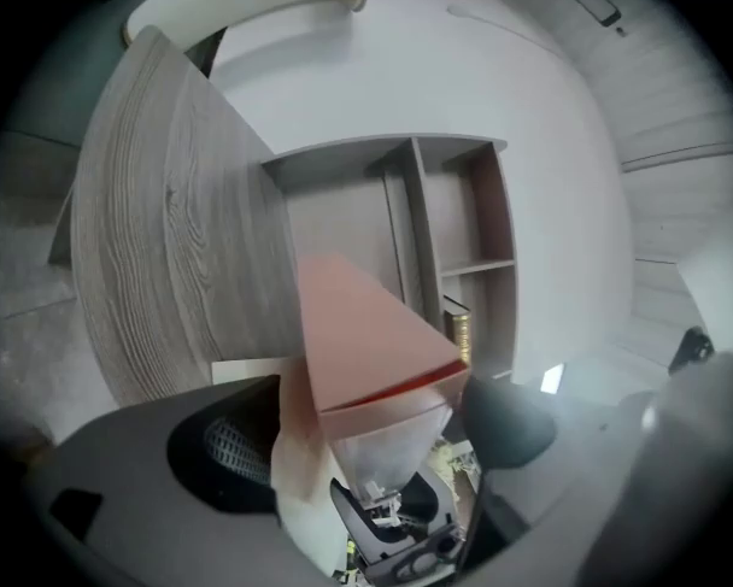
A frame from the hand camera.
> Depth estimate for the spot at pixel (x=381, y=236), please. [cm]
46.9
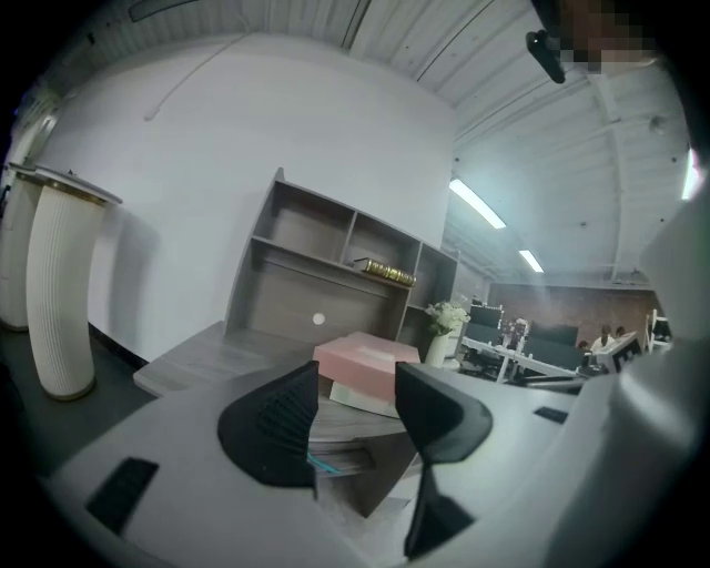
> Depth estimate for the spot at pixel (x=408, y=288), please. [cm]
65.7
